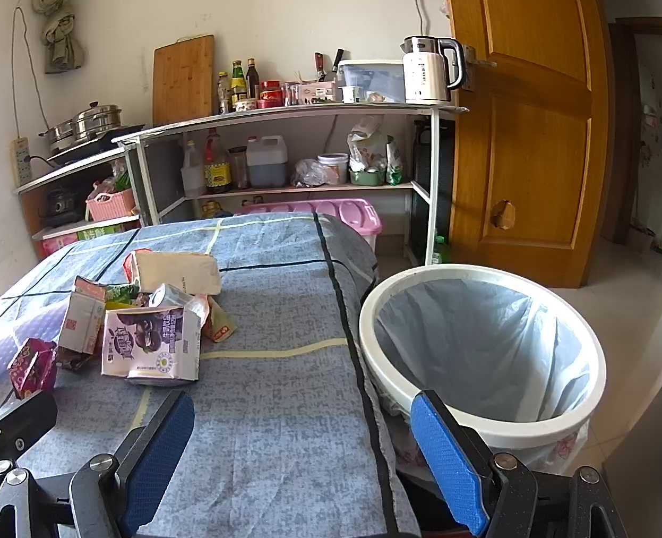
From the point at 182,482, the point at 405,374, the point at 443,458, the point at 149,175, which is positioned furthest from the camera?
the point at 149,175

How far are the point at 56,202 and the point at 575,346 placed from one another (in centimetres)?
174.5

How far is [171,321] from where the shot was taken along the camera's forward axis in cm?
20.0

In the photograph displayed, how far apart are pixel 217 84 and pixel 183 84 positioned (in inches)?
6.17

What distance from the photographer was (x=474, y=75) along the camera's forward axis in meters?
0.95

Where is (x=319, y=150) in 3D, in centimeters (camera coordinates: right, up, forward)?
(-4.4, 53.4, 140.0)

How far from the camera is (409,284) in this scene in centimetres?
35.3

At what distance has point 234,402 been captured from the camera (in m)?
0.20

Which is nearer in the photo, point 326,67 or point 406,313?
point 406,313

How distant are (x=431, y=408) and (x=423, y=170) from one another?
130.7cm

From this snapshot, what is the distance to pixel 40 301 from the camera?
33.1cm

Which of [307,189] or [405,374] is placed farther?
[307,189]

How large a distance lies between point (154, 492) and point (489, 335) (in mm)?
384

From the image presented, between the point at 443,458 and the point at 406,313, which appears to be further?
the point at 406,313

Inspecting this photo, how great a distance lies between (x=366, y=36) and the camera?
1187 millimetres

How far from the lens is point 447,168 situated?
4.042 ft

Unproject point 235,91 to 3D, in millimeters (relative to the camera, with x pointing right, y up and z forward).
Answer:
(-385, 784, 1226)

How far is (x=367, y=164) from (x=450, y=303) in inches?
39.43

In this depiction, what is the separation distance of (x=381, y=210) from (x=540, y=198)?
2.380ft

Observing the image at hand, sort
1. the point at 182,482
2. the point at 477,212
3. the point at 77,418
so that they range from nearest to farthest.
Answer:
the point at 182,482, the point at 77,418, the point at 477,212

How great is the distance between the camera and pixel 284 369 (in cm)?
23.3

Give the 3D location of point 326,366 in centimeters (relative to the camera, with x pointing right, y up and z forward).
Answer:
(-0.3, -7.1, 23.1)

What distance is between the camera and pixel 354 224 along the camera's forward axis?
1072 millimetres
